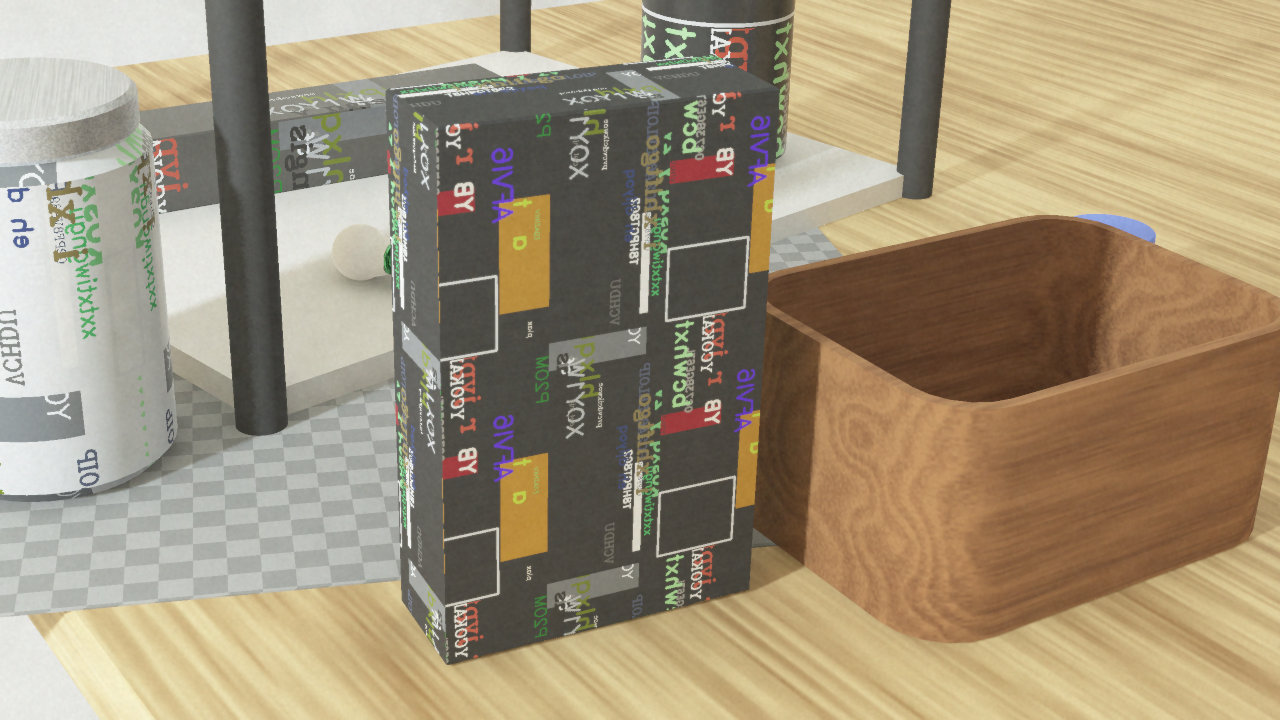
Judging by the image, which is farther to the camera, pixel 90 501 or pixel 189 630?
pixel 90 501

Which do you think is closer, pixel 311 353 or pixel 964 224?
pixel 311 353

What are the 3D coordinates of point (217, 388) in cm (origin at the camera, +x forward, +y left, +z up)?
(69.8, 16.2, -1.1)

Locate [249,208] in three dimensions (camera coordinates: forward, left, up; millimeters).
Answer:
(635, 137, 53)

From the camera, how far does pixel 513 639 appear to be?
547 mm

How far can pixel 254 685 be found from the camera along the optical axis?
0.53 metres

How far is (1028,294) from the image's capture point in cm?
68.6

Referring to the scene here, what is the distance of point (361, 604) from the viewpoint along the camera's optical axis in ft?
1.87

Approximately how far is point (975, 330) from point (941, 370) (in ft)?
0.07

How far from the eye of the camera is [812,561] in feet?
1.95

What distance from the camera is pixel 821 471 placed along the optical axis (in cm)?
57.9

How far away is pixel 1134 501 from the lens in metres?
0.58

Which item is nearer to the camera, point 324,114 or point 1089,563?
point 1089,563

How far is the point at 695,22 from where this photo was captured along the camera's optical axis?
88.3 cm

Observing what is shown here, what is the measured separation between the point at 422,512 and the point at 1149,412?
22.6cm

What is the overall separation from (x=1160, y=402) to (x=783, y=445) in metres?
0.12

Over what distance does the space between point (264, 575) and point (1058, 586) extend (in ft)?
0.83
